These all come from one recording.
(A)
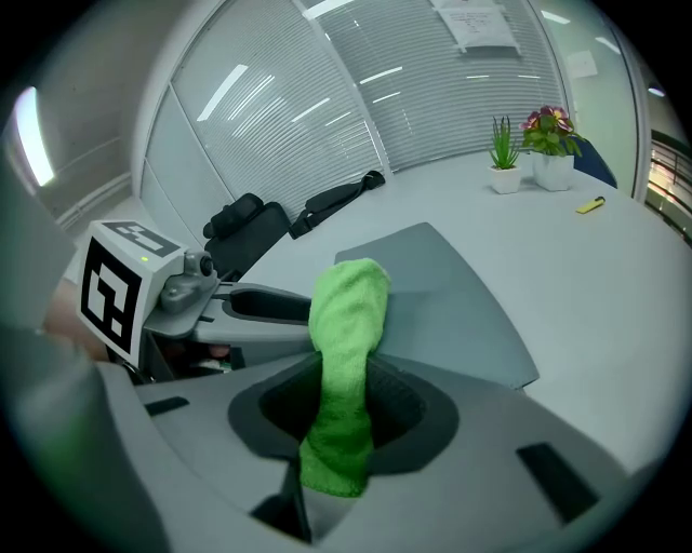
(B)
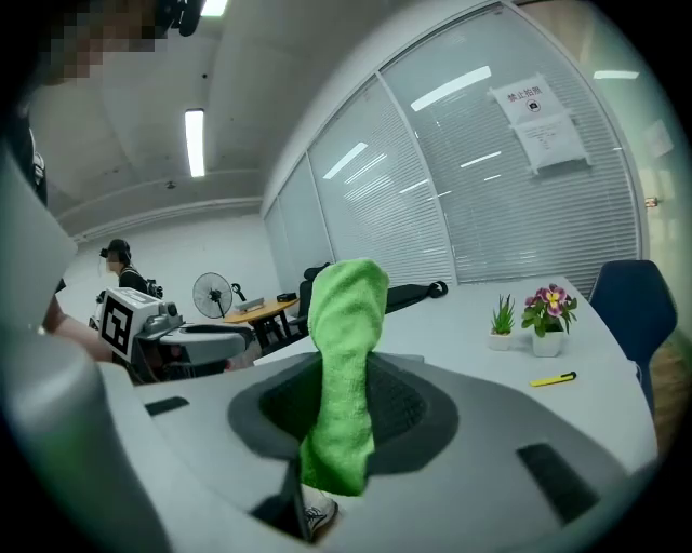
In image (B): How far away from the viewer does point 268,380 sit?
approx. 6.2 cm

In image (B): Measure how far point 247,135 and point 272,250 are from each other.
approx. 226.6 cm

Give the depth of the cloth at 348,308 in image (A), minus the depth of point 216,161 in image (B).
-214.0 cm

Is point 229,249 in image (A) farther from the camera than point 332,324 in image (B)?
yes

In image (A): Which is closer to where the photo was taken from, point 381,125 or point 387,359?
point 387,359

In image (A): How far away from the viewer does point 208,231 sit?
approx. 102.1 cm

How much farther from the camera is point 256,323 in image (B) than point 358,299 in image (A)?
163.8 cm

